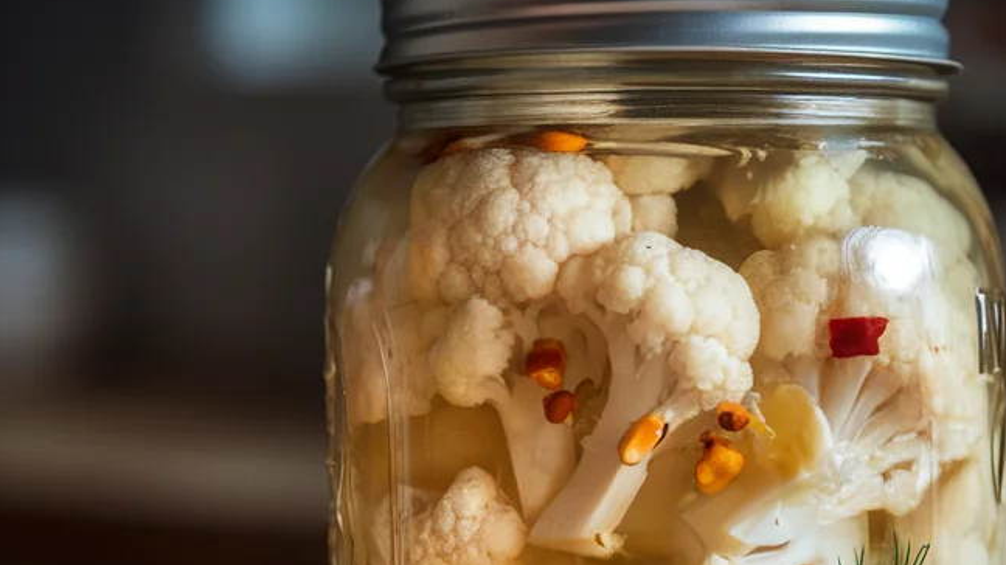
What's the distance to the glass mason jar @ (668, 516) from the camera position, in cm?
Somewhere near 52.5 centimetres.
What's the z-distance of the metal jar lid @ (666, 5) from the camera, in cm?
It's 52.8 centimetres away.
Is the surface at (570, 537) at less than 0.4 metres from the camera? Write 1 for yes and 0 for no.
0
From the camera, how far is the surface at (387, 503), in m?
Roughly 0.548 metres from the viewpoint.
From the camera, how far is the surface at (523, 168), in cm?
Estimated at 53.2 centimetres.
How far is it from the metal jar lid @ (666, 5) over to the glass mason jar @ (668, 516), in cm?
I get 7.6 centimetres.
